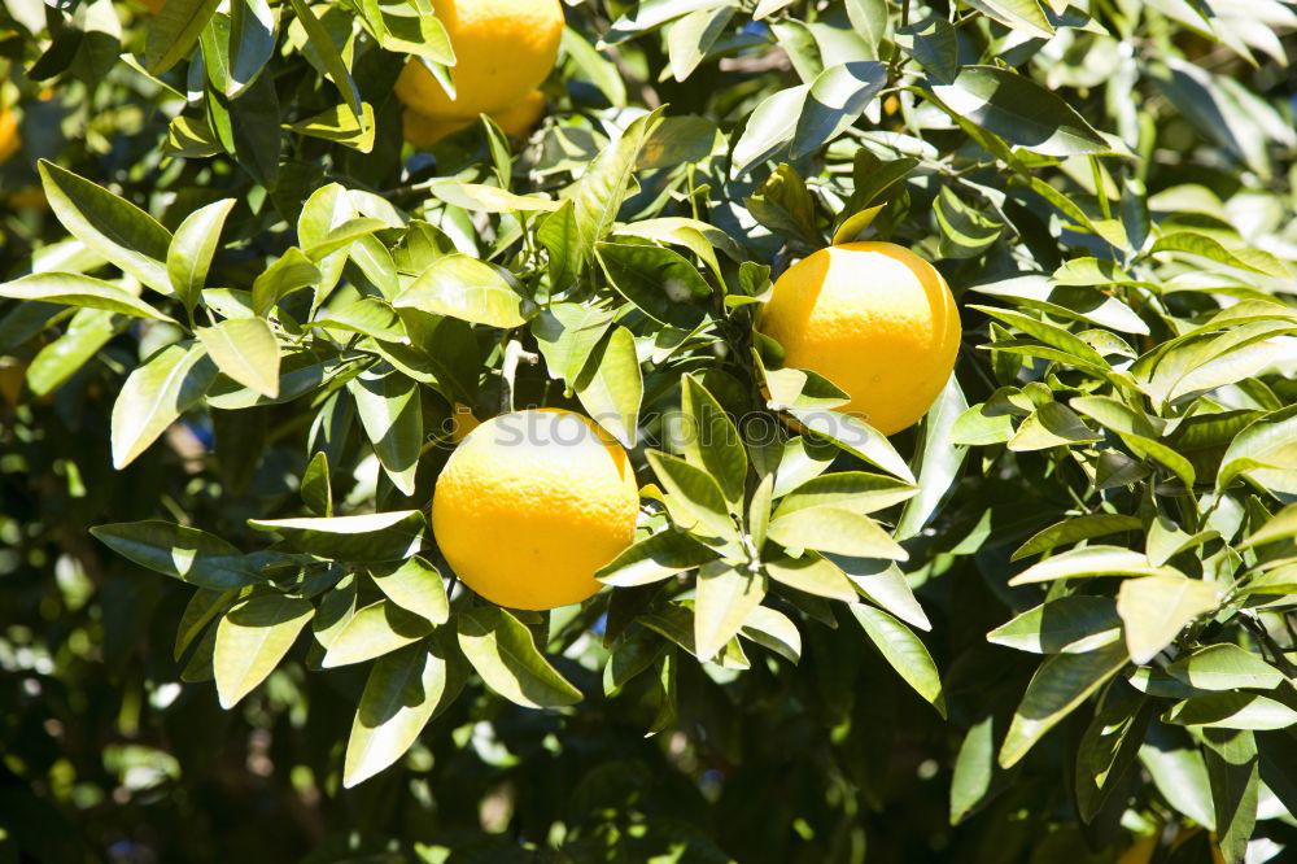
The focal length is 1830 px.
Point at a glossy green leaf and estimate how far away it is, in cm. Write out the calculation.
Pixel: (179, 553)
Edge pixels: (91, 528), (261, 577)
Size in the image = sqrt((261 - 91)**2 + (577 - 528)**2) = 177 px
True size ~ 7.2 cm
Distance = focal length * true size / size in the image = 1830 * 7.2 / 177 = 74.4 cm
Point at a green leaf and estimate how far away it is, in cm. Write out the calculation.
Pixel: (353, 535)
Edge pixels: (248, 523), (422, 536)
Size in the image = sqrt((422 - 248)**2 + (536 - 523)**2) = 174 px
True size ~ 7.0 cm
Distance = focal length * true size / size in the image = 1830 * 7.0 / 174 = 73.6 cm
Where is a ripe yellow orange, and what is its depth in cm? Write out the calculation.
Pixel: (533, 507)
Edge pixels: (453, 567), (619, 445)
Size in the image = sqrt((619 - 453)**2 + (567 - 445)**2) = 206 px
True size ~ 8.0 cm
Distance = focal length * true size / size in the image = 1830 * 8.0 / 206 = 71.1 cm
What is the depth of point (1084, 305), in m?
0.826
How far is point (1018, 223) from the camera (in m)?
0.905
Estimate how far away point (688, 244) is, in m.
0.736
